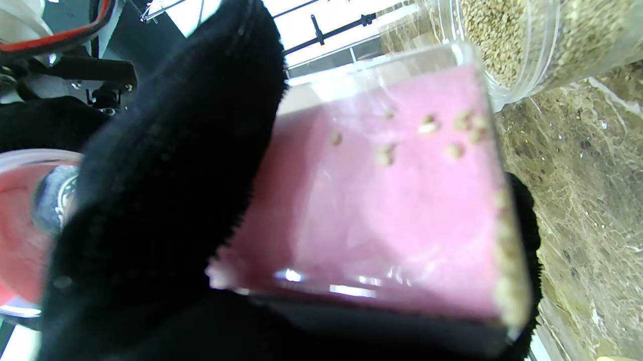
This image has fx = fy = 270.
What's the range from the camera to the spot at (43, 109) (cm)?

Around 12.5 cm.

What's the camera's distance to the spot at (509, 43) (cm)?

It's 12.3 cm away.

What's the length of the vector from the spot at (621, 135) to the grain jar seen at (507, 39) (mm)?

~119 mm

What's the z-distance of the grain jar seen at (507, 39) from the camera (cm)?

Approximately 12.4 cm.

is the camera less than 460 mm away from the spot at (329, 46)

no

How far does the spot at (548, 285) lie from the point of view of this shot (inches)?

Approximately 12.9 in.

